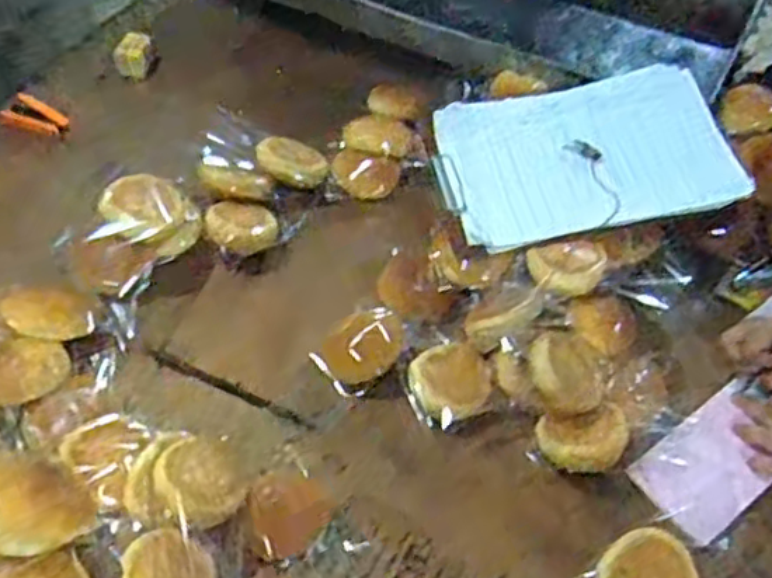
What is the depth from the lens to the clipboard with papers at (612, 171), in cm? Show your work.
Opposite edges: (439, 187), (721, 131)
Actual size across the line of sight ≈ 34.6 cm
Apparent size = sqrt((721 - 439)^2 + (187 - 131)^2) = 288 px
Focal length ≈ 850 px
Depth = focal length * actual size / apparent size = 850 * 34.6 / 288 = 102.1 cm
